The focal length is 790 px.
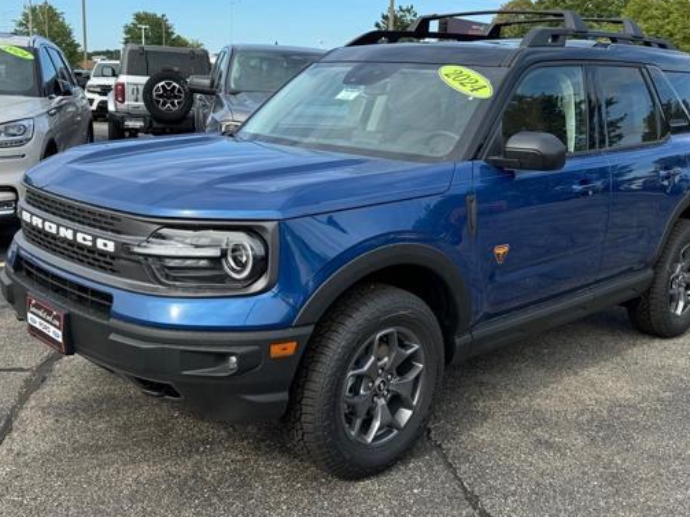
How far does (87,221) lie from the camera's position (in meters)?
3.01

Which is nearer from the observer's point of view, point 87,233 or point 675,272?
point 87,233

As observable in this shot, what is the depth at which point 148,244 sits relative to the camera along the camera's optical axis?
2.79 m

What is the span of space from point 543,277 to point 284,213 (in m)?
1.65

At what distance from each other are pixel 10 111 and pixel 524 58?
455 cm

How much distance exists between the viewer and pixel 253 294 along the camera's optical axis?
274 centimetres

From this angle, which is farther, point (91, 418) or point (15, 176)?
point (15, 176)

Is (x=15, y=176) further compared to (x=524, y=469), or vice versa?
(x=15, y=176)

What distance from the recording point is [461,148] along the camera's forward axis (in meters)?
3.48

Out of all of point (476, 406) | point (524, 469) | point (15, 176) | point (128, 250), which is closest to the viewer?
point (128, 250)

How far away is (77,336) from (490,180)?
1828 millimetres

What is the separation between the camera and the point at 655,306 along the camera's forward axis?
16.3ft

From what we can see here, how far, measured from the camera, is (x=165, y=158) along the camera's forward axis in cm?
345

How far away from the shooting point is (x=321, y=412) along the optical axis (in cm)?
294

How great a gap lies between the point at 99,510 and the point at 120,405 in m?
0.91

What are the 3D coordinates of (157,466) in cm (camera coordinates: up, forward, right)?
(-85, 326, -77)

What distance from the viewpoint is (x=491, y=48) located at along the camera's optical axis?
3.92 metres

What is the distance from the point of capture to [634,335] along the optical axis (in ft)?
17.4

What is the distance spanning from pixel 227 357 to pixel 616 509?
165 cm

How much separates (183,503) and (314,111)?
6.86 feet

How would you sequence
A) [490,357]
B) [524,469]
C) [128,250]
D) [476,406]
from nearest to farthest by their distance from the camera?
[128,250]
[524,469]
[476,406]
[490,357]

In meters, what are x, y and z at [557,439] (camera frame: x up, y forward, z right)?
(-0.84, 3.68, 0.99)

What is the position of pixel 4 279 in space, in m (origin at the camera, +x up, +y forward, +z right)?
(-0.09, 3.54, -1.51)
